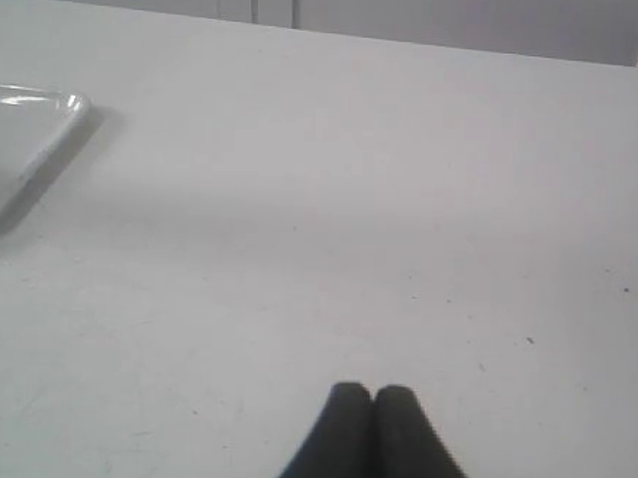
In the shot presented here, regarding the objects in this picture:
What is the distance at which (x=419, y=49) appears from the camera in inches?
26.88

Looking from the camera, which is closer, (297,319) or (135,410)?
(135,410)

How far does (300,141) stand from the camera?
0.524 metres

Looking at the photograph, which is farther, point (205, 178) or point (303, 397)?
point (205, 178)

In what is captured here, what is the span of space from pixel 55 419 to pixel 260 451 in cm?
8.9

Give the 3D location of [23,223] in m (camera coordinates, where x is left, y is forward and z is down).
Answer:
(0.170, 0.431, -0.009)

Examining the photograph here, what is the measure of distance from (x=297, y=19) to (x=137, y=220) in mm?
801

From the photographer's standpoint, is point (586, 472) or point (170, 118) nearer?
point (586, 472)

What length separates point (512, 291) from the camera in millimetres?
394

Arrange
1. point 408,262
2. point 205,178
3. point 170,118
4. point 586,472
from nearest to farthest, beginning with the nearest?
point 586,472, point 408,262, point 205,178, point 170,118

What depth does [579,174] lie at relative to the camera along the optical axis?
502mm

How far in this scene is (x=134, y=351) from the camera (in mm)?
351

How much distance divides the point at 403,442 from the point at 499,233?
360mm

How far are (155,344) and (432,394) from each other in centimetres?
13.6

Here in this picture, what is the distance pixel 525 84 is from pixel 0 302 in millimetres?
456

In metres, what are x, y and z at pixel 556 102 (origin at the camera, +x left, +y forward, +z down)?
(-0.202, 0.600, -0.117)

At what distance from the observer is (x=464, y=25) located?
43.80 inches

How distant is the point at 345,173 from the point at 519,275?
146mm

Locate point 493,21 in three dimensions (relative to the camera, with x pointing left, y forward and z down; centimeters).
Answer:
(-27.1, 110.0, -33.8)

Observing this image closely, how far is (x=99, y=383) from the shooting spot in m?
0.333

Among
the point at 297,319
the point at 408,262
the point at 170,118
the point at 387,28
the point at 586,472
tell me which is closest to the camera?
the point at 586,472

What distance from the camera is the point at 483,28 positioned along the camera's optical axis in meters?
1.109

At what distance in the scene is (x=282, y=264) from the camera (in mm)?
407
